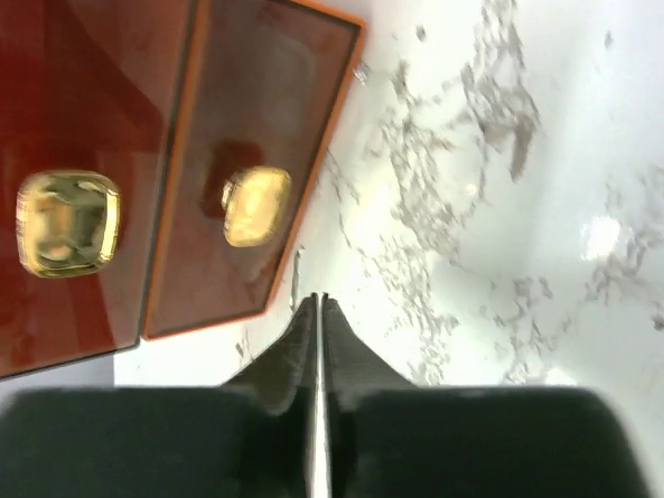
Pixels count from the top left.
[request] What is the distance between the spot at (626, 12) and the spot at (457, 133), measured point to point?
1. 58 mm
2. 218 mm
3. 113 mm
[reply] 1.
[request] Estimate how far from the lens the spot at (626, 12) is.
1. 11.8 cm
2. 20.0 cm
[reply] 1.
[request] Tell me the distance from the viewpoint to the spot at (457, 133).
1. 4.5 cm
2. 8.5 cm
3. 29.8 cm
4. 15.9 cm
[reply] 4.
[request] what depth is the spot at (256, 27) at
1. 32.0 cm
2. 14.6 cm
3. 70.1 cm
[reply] 2.
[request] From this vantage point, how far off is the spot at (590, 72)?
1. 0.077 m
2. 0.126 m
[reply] 2.
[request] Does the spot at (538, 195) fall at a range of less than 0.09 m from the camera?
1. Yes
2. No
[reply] 2.
